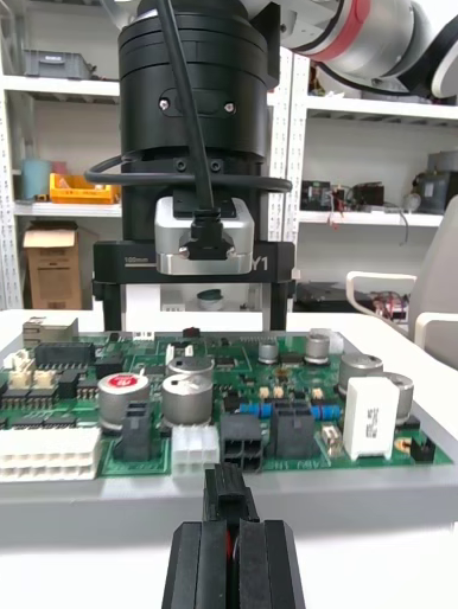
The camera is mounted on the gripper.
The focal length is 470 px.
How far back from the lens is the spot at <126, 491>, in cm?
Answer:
The camera is 13.2 centimeters from the spot at <126, 491>.
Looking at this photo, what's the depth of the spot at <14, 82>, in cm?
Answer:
Estimated at 217.9 centimeters.
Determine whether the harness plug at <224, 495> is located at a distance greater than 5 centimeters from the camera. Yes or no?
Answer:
Yes
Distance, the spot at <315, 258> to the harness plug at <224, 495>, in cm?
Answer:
I get 281.8 centimeters.
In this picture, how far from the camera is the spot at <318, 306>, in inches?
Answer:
Roughly 99.6 inches.
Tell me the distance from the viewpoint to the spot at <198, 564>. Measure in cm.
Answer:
It's roughly 8.9 centimeters from the lens.
